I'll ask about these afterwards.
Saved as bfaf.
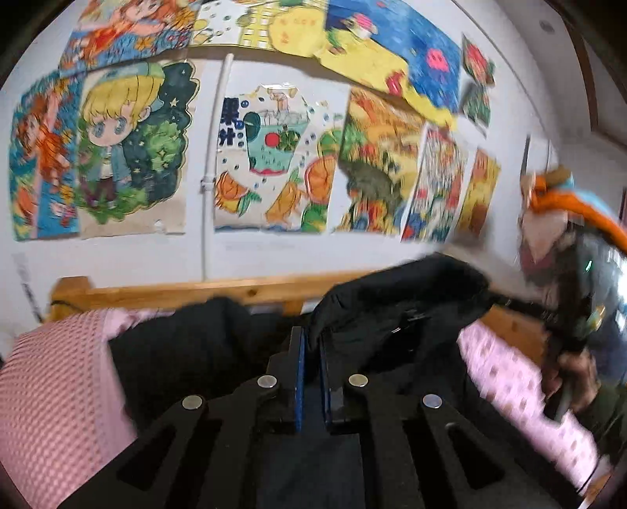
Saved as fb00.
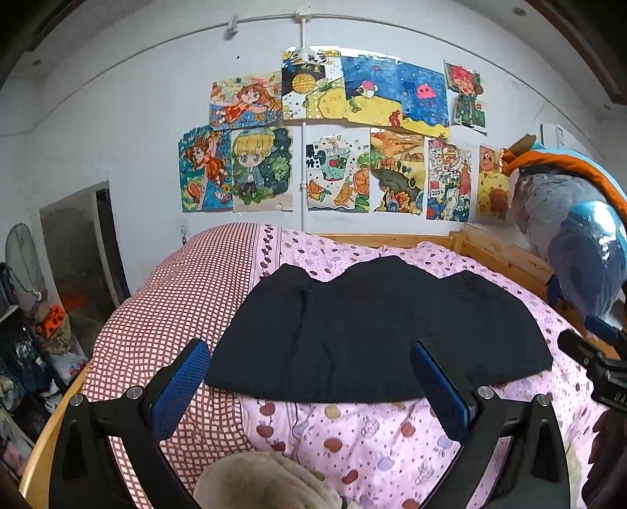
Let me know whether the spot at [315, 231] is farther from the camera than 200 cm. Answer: No
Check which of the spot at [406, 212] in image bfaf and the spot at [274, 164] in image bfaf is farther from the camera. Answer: Seen from the camera, of the spot at [406, 212] in image bfaf and the spot at [274, 164] in image bfaf the further one is the spot at [406, 212] in image bfaf.
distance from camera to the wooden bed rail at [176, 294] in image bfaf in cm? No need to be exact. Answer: By my estimate, the wooden bed rail at [176, 294] in image bfaf is 43 cm from the camera.
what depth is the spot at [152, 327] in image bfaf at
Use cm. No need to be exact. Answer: The spot at [152, 327] in image bfaf is at a depth of 16 cm.
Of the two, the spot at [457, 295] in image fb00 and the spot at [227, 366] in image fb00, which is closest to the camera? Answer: In the comparison between the spot at [457, 295] in image fb00 and the spot at [227, 366] in image fb00, the closer to the camera is the spot at [227, 366] in image fb00.
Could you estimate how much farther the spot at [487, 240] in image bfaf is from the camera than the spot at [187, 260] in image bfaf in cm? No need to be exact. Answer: From the camera, the spot at [487, 240] in image bfaf is more distant than the spot at [187, 260] in image bfaf by 50 cm.
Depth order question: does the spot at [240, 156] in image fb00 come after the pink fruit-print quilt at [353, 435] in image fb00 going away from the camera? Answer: Yes
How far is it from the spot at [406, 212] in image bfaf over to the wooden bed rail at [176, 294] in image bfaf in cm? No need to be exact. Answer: As the crow flies, the spot at [406, 212] in image bfaf to the wooden bed rail at [176, 294] in image bfaf is 63 cm.
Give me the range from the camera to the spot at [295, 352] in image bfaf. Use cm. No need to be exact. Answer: The picture puts the spot at [295, 352] in image bfaf at a depth of 9 cm.
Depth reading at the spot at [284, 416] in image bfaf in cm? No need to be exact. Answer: Relative to the camera, the spot at [284, 416] in image bfaf sits at a depth of 6 cm.
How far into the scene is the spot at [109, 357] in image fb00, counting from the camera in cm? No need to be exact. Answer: Along the camera's viewing axis, the spot at [109, 357] in image fb00 is 23 cm out.
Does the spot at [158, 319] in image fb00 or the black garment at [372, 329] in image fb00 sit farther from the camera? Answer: Of the pair the spot at [158, 319] in image fb00 and the black garment at [372, 329] in image fb00, the one farther out is the spot at [158, 319] in image fb00.
